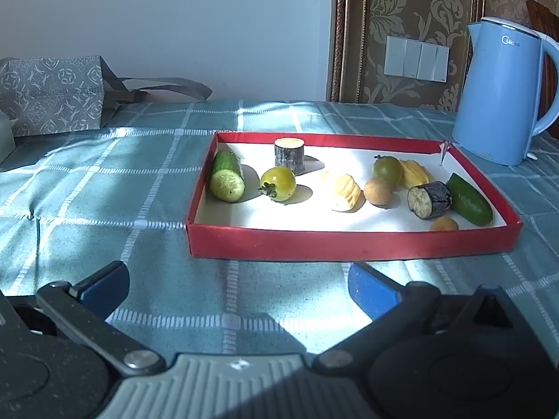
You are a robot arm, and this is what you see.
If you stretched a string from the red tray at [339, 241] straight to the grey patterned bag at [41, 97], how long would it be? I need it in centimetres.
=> 49.6
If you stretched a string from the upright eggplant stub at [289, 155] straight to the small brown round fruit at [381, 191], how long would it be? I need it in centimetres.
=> 10.8
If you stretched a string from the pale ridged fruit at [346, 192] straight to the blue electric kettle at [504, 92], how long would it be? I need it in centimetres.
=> 36.0
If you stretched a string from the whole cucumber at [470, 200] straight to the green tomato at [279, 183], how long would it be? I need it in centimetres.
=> 20.4
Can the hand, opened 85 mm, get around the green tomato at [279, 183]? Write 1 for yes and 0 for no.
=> 1
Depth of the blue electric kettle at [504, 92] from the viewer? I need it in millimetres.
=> 386
